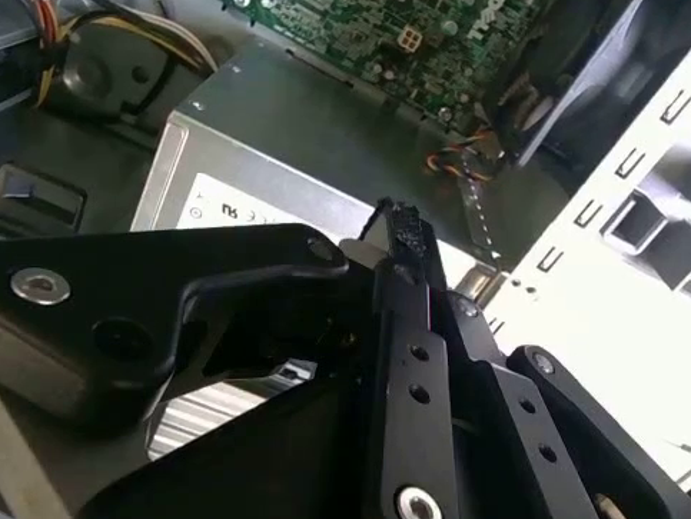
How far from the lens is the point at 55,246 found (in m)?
0.080

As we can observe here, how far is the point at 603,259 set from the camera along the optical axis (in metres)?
0.399

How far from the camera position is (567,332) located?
43.6 cm

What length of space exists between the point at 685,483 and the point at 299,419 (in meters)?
0.593

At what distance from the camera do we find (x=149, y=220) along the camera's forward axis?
0.229 meters

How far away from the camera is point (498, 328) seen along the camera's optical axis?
0.227 meters

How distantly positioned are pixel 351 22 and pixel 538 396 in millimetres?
275

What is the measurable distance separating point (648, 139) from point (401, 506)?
16.7 centimetres

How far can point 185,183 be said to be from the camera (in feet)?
0.718

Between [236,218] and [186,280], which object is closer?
[186,280]

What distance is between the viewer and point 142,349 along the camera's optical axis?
0.235 ft

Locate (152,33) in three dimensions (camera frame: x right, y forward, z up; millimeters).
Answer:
(-110, 330, 129)

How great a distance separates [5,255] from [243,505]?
4.4cm

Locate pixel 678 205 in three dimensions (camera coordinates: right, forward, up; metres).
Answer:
(0.227, 0.370, 0.037)

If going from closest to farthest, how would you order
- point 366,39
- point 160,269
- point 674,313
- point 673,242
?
point 160,269 → point 366,39 → point 673,242 → point 674,313

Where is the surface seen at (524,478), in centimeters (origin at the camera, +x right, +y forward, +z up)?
(2.4, 7.4, -2.9)

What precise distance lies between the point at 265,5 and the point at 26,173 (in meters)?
0.157

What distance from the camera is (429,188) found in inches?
10.48

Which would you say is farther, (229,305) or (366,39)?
(366,39)

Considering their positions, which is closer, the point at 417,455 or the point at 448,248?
the point at 417,455

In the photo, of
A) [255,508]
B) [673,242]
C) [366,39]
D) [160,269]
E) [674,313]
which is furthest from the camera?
[674,313]

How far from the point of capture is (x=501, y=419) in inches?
3.36

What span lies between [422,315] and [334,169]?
13.4 centimetres
